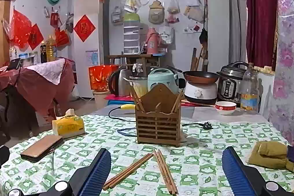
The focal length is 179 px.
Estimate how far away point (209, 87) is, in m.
1.130
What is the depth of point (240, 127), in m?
0.727
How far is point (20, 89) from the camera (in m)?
1.247
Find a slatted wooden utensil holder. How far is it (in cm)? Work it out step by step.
Pixel: (158, 118)
Edges: (157, 144), (158, 85)
Span in pixels = √((158 − 157)² + (144 − 85)²) = 59 px
Physical span ≈ 20.2 cm
Distance from the camera = focal length × physical span ÷ span in pixels = 179 × 20.2 ÷ 59 = 61.3 cm
